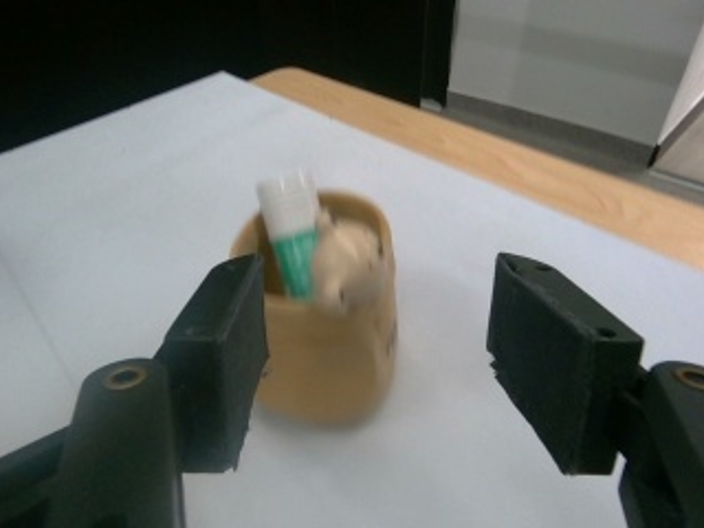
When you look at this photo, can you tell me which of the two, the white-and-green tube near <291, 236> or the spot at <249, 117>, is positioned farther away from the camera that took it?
The spot at <249, 117>.
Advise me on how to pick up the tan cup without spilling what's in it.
Grip it gently by its sides and keep it upright as you lift.
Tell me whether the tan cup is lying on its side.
No, the cup is standing upright.
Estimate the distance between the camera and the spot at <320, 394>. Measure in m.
0.200 meters.
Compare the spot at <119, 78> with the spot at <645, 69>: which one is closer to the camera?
The spot at <119, 78>.
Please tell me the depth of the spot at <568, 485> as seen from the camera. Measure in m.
0.194 meters.
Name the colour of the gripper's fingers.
The gripper's fingers are black.
